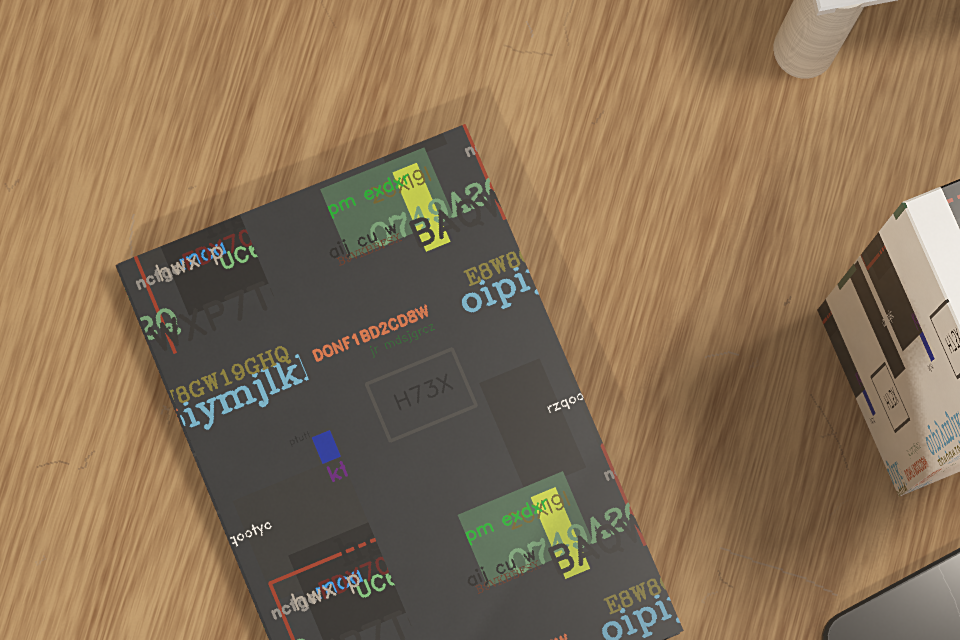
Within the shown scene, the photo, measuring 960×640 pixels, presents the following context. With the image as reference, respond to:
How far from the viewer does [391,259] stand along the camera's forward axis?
49.60 inches

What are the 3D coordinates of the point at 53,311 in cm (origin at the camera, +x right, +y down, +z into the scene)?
(-16.4, -0.3, 126.5)

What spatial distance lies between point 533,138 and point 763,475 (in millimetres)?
159

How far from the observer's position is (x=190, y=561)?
4.103ft

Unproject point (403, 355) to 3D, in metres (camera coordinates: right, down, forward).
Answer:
(-0.029, 0.014, 1.253)

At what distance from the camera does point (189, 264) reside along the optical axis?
1256mm

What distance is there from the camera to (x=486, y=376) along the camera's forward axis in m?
1.25

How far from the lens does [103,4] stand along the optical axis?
1.29m

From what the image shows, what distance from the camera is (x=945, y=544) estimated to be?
4.145 feet

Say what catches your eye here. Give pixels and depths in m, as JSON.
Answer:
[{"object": "book", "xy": [394, 415], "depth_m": 1.249}]

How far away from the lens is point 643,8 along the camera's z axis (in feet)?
4.25

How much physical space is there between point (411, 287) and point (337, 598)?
0.12m

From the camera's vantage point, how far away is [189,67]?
1284mm

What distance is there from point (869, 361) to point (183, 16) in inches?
11.84

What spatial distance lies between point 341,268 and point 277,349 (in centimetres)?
4.0
